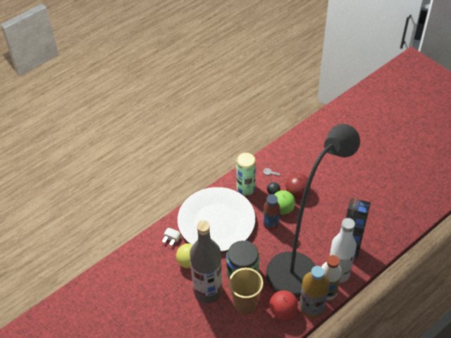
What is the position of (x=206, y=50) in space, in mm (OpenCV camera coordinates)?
(-91, -579, 3569)

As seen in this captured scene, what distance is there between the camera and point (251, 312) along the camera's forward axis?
1858 millimetres

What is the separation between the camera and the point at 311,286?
175.2 centimetres

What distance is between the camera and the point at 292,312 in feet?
5.951

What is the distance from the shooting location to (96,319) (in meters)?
1.861

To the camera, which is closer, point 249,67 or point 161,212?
point 161,212

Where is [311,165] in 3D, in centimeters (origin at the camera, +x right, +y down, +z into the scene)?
(25.3, -0.9, 215.9)

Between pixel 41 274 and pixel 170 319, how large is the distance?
3.600 ft

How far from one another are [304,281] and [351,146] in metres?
0.345

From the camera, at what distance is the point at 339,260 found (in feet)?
5.827

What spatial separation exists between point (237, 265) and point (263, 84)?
171.1 centimetres

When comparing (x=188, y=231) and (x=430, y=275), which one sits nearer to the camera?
(x=188, y=231)

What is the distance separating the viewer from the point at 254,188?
2.092 m

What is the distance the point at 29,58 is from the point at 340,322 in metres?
1.897

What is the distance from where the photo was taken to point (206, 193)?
2.082m

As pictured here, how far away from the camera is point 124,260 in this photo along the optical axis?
1.967 metres

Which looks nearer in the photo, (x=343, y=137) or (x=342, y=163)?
(x=343, y=137)
